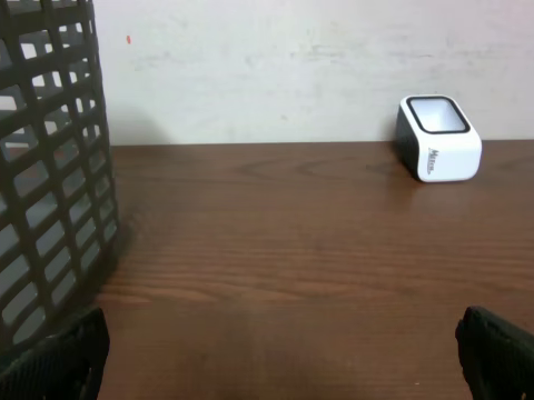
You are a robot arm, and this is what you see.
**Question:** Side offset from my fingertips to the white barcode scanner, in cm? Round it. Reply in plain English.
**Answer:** 21 cm right to line up with the white barcode scanner.

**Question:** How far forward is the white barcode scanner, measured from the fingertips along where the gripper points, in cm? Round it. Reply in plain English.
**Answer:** 39 cm ahead.

